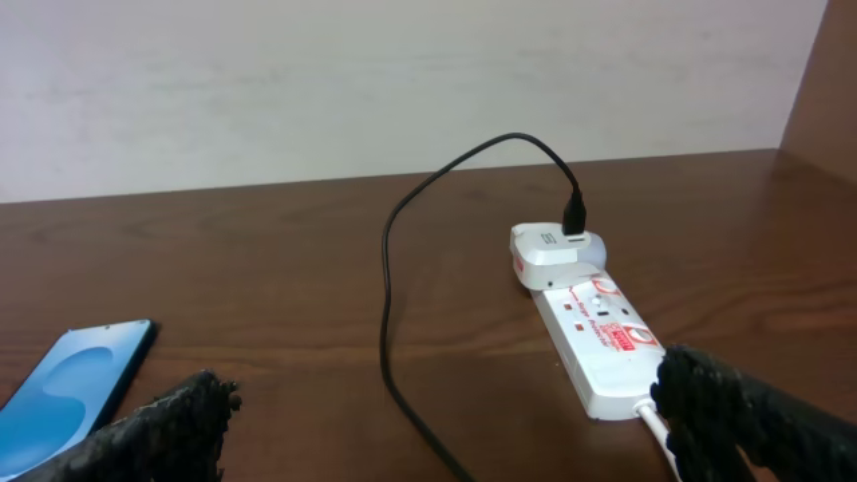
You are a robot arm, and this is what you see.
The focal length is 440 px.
**Would the socket at (597, 328) remain out ahead of the end effector after it moves 100 mm forward?**
yep

**does the gripper need to shift left to line up with the socket at (597, 328)**
nope

